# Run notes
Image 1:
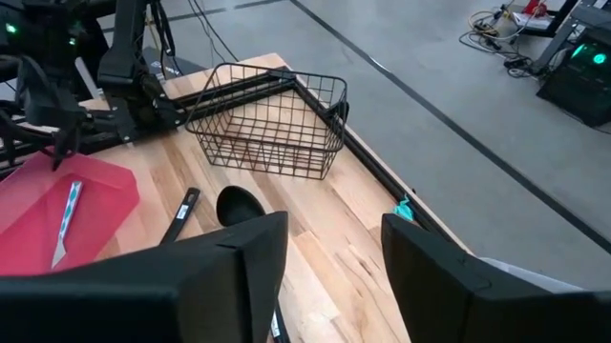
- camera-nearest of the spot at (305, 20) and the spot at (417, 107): the spot at (417, 107)
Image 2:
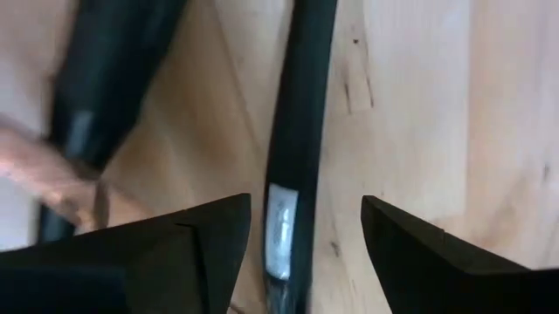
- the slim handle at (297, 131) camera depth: 0.3 feet
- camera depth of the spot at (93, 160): 0.3 feet
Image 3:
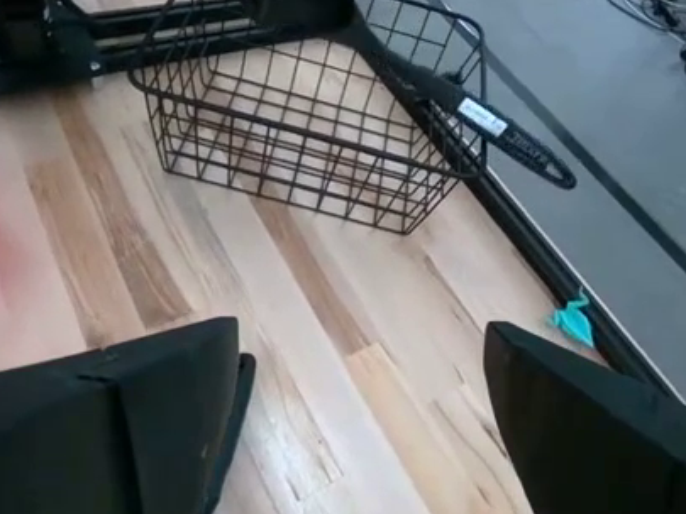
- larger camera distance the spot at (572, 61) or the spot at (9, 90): the spot at (572, 61)
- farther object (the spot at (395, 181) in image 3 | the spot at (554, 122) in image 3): the spot at (554, 122) in image 3
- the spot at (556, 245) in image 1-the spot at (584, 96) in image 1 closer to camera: the spot at (556, 245) in image 1
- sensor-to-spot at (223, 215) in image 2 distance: 0.3 feet
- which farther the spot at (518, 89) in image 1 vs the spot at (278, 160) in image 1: the spot at (518, 89) in image 1
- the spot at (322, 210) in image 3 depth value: 1.7 feet
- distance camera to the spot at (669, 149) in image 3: 7.5 feet
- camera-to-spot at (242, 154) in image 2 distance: 0.4 feet
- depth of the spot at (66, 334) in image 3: 1.3 feet
